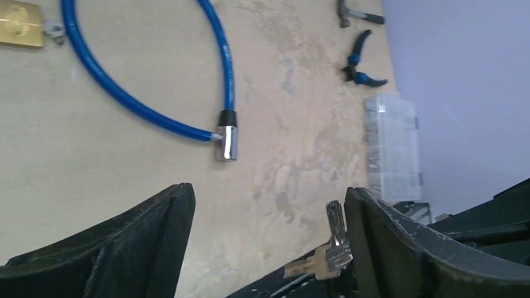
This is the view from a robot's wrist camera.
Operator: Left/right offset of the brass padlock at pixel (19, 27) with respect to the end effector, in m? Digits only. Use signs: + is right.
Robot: -0.211
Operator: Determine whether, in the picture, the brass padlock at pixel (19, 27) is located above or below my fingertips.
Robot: Above
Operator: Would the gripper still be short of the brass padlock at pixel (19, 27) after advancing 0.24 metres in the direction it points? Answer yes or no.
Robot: No
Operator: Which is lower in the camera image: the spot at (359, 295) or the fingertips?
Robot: The spot at (359, 295)
